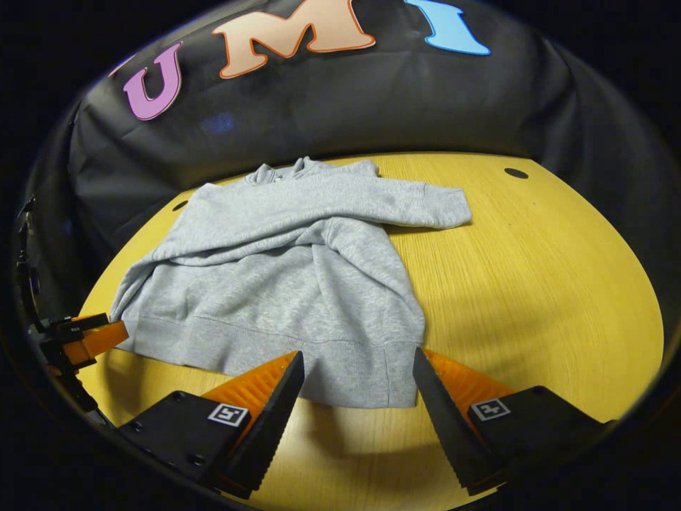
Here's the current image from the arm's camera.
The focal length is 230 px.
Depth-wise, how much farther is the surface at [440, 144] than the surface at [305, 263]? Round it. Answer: 21 centimeters
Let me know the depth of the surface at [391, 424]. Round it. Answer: 11 centimeters
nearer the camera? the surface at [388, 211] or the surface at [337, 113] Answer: the surface at [388, 211]
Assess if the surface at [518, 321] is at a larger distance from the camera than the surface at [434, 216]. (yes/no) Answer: no
